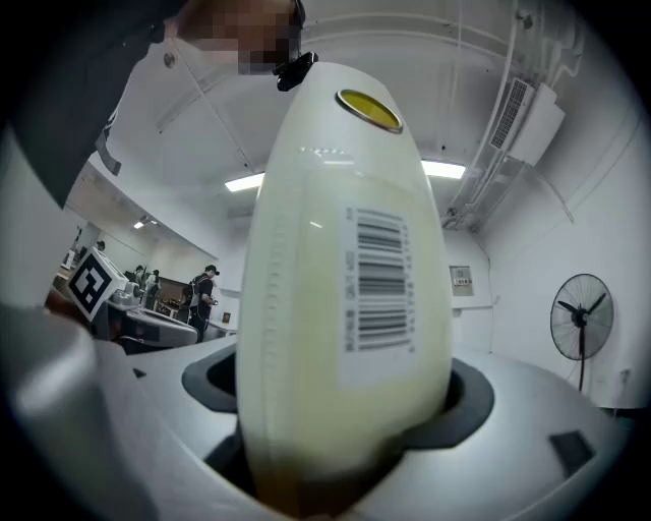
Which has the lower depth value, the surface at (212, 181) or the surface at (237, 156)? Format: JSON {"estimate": "surface at (237, 156)"}
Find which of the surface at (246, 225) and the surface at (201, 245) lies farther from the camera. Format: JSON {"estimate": "surface at (246, 225)"}
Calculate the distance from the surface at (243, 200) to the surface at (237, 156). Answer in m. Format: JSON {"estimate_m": 1.07}
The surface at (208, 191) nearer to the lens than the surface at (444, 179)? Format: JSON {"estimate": false}
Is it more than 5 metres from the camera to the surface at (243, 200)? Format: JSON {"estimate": false}
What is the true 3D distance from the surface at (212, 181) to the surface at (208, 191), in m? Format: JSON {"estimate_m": 0.31}
